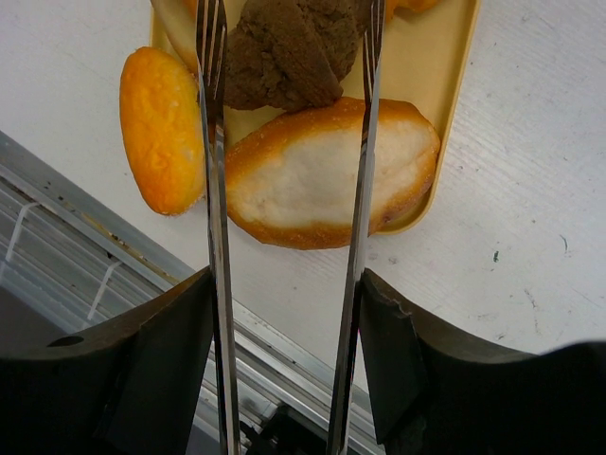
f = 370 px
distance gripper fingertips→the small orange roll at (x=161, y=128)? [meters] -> About 0.147 m.
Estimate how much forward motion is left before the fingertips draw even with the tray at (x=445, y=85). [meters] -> About 0.153 m.
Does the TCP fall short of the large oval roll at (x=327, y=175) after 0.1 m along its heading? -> No.
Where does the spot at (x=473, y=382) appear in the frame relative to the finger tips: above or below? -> Below.
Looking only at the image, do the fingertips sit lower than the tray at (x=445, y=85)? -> Yes.
